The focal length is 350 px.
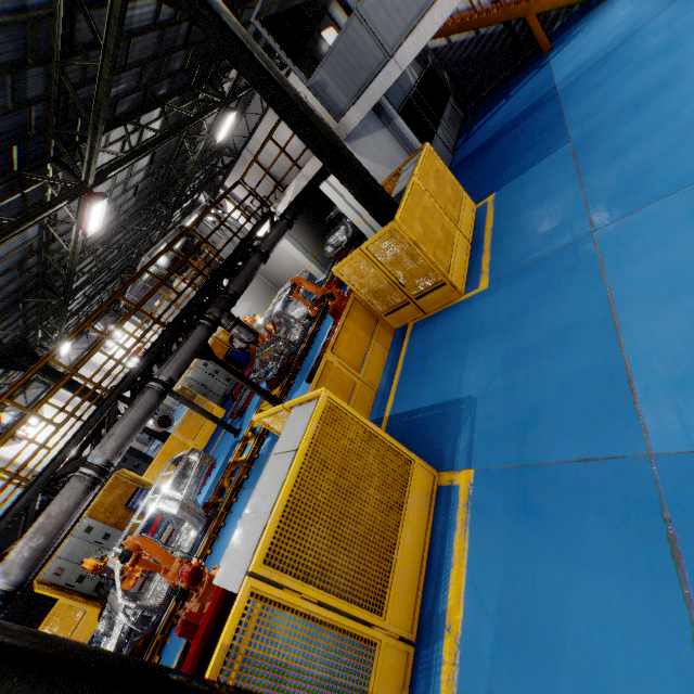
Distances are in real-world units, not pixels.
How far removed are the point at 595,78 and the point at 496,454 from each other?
1089 cm

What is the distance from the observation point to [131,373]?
7.86m

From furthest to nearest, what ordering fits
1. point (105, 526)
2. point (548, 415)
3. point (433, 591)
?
1. point (105, 526)
2. point (548, 415)
3. point (433, 591)

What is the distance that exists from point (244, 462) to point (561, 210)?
396 inches

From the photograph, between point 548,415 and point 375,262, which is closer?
point 548,415

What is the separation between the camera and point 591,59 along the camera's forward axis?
33.9 feet

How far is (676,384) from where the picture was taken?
3.55 m

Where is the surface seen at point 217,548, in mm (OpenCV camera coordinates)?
(-3241, 5032, 8680)

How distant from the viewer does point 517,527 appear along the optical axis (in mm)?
3822

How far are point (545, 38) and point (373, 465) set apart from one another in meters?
18.3

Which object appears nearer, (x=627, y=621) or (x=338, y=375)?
(x=627, y=621)

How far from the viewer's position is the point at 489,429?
4883 mm

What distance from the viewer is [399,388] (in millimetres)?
7125

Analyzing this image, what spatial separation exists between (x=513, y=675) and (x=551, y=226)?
6.87 metres

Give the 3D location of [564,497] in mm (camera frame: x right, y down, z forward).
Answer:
(2299, 1588, 3670)

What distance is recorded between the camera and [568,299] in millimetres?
5281

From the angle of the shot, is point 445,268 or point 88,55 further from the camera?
point 88,55

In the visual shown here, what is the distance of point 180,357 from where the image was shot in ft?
26.6

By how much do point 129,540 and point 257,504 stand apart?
504 cm

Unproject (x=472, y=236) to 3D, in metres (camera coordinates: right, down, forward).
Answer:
(3.21, -2.82, 8.91)

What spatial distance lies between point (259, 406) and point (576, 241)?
34.0ft

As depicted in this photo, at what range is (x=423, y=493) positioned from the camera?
4.76 metres

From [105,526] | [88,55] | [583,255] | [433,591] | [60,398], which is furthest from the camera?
[60,398]
